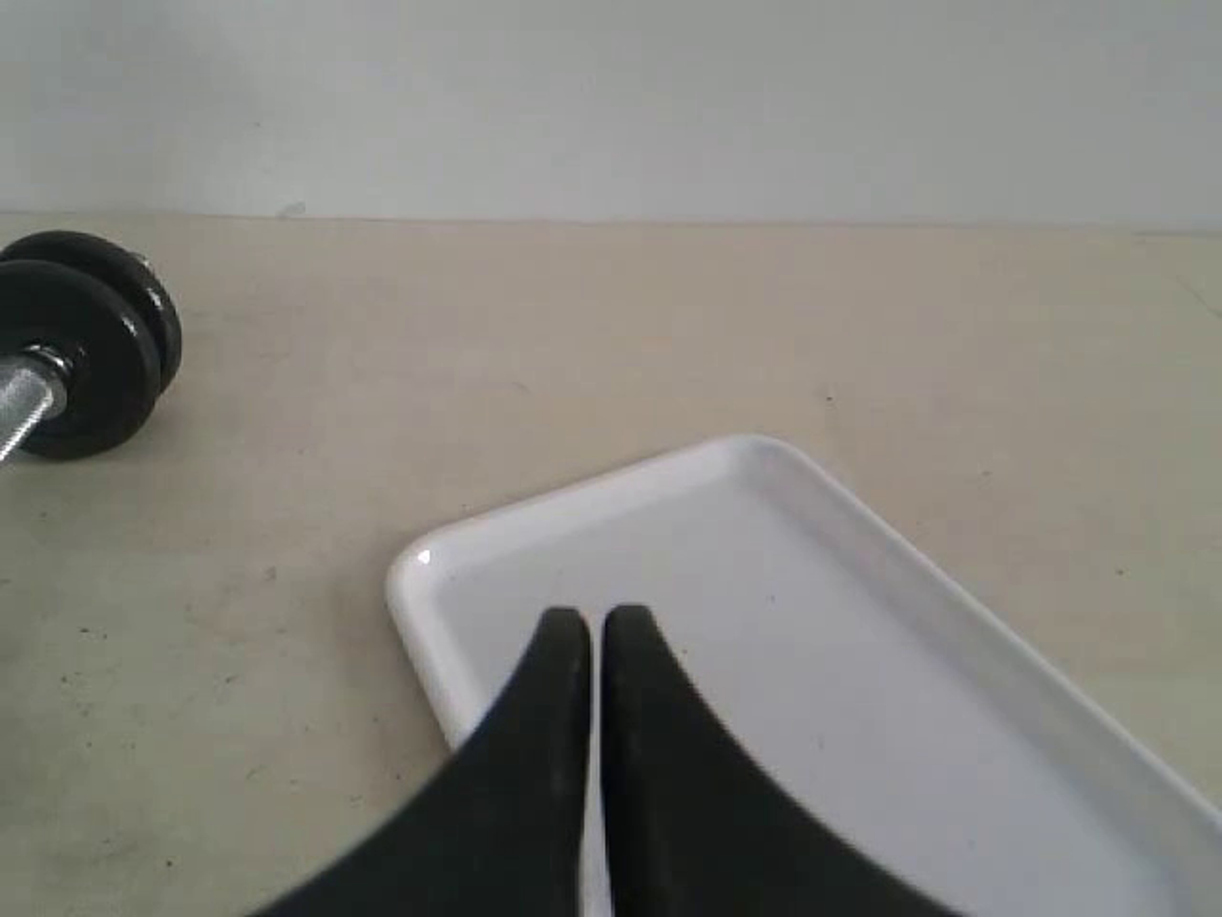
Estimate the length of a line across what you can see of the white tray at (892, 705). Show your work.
Actual span ≈ 27.6 cm
Edge pixels: (433, 533), (1177, 776)
Span in pixels = √((1177 − 433)² + (776 − 533)²) = 783 px
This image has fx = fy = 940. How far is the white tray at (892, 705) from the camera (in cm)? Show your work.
Distance = focal length × actual span / span in pixels = 940 × 27.6 / 783 = 33.1 cm
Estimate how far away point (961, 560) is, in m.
0.390
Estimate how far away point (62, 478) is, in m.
0.428
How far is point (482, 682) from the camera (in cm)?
33.5
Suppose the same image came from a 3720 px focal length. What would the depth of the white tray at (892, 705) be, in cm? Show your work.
Distance = focal length × actual span / span in pixels = 3720 × 27.6 / 783 = 131.1 cm
